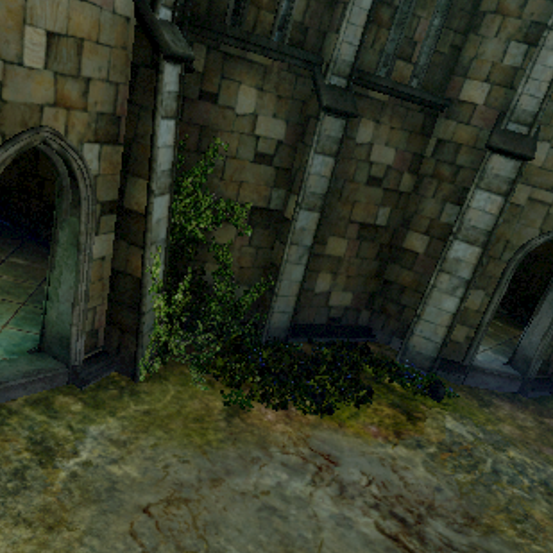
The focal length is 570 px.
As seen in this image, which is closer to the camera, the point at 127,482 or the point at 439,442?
the point at 127,482

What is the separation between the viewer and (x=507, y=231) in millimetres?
14040

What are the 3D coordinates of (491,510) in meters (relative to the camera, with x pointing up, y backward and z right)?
(-3.92, -9.28, 3.53)

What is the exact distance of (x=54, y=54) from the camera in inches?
296

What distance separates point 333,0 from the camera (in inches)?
463

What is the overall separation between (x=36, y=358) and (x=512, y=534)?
817 cm

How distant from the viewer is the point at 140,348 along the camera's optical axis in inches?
387

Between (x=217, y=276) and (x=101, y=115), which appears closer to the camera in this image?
(x=101, y=115)

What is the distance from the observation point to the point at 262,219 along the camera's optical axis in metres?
12.5

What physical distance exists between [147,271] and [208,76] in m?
3.92

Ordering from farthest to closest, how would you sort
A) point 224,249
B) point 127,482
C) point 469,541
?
1. point 224,249
2. point 469,541
3. point 127,482

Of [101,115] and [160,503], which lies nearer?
[160,503]

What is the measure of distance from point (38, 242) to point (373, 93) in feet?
29.8

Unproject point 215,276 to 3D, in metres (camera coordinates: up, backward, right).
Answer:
(-0.07, -12.19, -1.32)

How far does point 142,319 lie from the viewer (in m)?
9.68

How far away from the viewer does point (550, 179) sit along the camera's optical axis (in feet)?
45.1

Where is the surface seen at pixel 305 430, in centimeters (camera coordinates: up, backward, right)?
(-277, -994, 49)

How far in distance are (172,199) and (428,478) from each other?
6.51m

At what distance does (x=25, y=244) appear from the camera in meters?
14.6

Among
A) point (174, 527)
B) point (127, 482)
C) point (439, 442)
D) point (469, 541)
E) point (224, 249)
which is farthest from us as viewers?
point (224, 249)

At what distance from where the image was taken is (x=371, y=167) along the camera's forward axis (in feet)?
44.7

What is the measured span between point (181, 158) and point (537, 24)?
8.11 m

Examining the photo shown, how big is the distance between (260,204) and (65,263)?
469 cm
